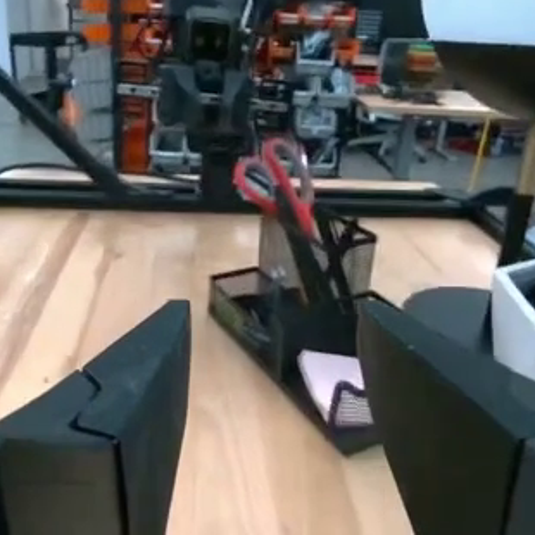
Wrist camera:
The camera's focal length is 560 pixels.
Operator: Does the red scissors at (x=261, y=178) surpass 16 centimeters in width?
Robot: no
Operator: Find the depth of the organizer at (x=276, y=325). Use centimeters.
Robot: approx. 42.6 centimeters
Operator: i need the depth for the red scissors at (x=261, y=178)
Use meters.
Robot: approx. 0.522 meters
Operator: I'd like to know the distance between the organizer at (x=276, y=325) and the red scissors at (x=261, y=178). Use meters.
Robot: approx. 0.153 meters
